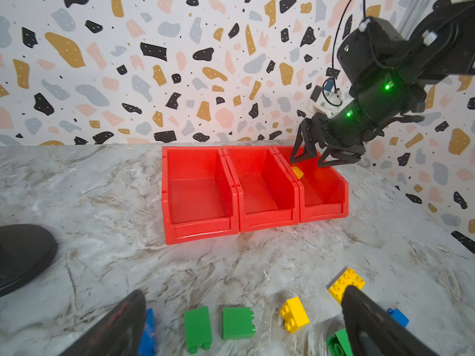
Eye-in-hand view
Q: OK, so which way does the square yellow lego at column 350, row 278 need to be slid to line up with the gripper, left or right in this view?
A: left
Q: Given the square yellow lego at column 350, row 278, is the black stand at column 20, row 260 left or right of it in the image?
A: left
